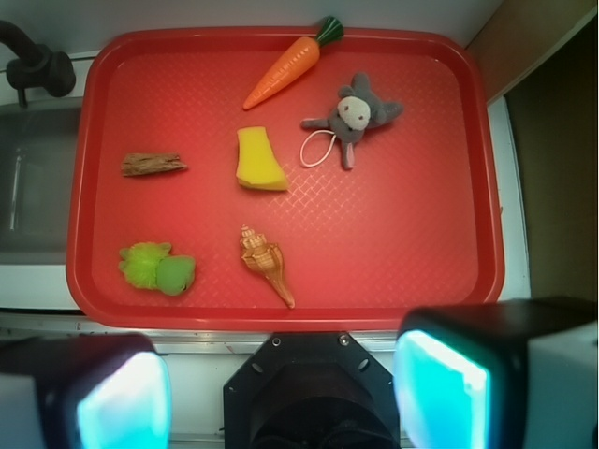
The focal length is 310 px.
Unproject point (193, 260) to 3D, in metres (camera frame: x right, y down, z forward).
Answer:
(-0.079, 0.027, 0.268)

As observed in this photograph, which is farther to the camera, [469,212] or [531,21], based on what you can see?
[469,212]

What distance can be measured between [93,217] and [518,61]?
1.352 ft

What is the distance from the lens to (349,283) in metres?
0.288

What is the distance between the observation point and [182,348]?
278 mm

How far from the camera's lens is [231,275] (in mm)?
286

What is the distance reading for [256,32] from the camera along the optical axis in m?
0.296

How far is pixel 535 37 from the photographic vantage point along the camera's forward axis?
0.223 meters

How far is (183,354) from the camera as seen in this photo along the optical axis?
0.911 ft

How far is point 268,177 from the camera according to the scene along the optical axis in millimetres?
279

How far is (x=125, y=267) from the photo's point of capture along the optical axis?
0.261 meters

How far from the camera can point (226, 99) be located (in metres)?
0.301

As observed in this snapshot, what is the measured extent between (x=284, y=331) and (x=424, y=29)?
330 millimetres

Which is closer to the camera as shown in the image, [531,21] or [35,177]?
[531,21]

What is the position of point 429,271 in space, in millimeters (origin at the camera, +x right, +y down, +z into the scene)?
(138, 41, 291)

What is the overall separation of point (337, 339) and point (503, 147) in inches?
10.21

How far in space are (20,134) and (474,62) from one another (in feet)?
1.568

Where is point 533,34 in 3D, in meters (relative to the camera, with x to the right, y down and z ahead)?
(0.204, -0.160, 0.224)

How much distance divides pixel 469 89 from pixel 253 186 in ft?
0.793

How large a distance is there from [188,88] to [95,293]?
0.709 feet
